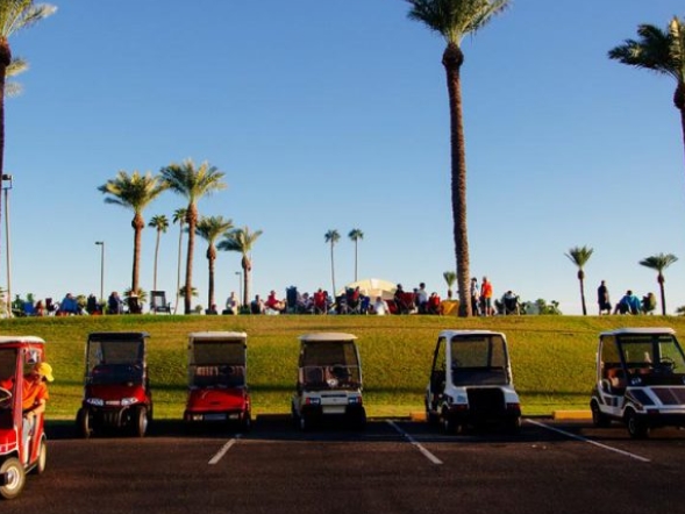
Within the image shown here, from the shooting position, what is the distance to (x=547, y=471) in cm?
1221

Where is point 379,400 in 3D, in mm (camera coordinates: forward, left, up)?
(24881, -1090, -4236)

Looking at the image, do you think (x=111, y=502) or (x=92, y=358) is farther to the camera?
(x=92, y=358)

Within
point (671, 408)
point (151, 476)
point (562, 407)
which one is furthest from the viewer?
point (562, 407)

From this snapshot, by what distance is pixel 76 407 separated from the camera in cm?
2333

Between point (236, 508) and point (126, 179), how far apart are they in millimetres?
48883

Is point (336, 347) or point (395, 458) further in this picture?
point (336, 347)

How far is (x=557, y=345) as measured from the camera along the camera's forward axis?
3029 cm

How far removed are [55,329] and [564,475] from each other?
25423 mm

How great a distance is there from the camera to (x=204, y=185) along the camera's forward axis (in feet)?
186

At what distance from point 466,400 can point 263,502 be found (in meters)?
7.49

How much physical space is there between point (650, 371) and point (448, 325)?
668 inches

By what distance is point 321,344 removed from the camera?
18.2 metres

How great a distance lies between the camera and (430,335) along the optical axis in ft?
103

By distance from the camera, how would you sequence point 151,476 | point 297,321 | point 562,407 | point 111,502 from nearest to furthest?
1. point 111,502
2. point 151,476
3. point 562,407
4. point 297,321

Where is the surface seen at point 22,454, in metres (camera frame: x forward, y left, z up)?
(10.53, 4.07, -2.51)

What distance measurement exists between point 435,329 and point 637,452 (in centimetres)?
1856

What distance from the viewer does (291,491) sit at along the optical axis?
10.6 m

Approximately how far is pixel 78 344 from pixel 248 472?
785 inches

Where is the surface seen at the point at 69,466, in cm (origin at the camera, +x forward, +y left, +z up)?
(1260, 414, -318)

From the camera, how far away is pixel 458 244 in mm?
33465

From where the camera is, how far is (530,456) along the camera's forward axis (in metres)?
13.8

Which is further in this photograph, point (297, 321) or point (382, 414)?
point (297, 321)
